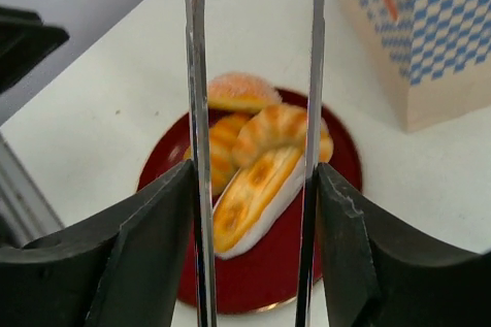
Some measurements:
**Would moving the gripper ahead by 1 inch carry its fingertips past the plate seen at [282, 276]? Write 1 for yes and 0 for no.**
0

**As seen in the frame, on which horizontal side of the plate seen at [282, 276] are the fingertips?**
Left.

